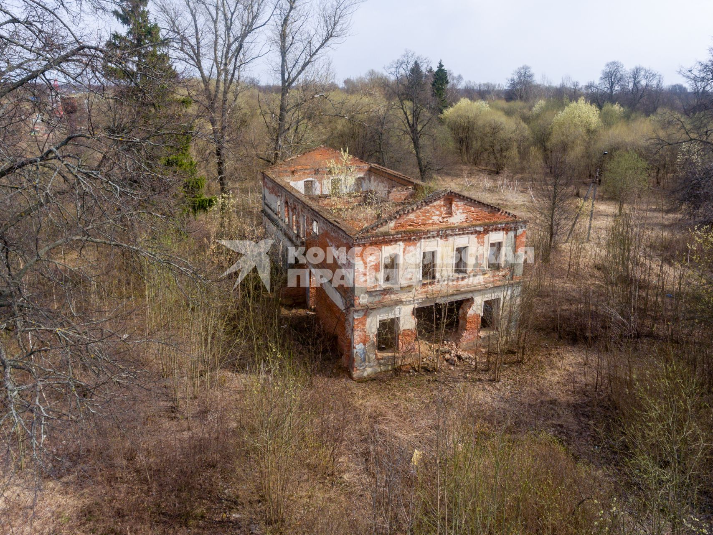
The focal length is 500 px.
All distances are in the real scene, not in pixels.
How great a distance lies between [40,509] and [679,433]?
38.4 ft

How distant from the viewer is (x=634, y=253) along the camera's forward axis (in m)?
19.6

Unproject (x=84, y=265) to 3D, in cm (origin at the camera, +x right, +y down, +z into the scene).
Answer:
(-554, -5, 1040)

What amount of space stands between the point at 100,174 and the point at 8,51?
1869 millimetres

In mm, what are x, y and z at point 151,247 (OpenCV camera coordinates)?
(-3512, -348, 8700)

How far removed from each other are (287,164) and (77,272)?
15.4 meters

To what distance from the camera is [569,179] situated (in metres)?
25.5

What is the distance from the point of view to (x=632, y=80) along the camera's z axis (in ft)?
221

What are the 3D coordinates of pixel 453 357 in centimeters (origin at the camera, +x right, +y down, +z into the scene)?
(307, 282, 1560)

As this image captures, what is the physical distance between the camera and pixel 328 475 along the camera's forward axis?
982 centimetres

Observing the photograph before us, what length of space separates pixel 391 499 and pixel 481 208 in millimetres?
9420

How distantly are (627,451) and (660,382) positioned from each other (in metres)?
2.09

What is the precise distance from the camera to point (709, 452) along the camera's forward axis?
10.6m

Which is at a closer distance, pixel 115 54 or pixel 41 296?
pixel 115 54

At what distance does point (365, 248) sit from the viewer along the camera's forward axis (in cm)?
1355

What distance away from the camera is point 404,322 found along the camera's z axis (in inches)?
583

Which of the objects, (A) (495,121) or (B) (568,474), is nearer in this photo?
(B) (568,474)

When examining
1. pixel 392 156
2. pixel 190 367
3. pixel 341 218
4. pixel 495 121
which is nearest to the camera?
pixel 190 367

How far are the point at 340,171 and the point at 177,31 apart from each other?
1346cm

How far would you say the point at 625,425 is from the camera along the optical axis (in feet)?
36.4

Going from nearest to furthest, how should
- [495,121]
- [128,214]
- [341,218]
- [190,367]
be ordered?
[128,214] < [190,367] < [341,218] < [495,121]

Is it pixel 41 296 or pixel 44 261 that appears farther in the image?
pixel 41 296

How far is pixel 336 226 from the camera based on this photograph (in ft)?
46.5
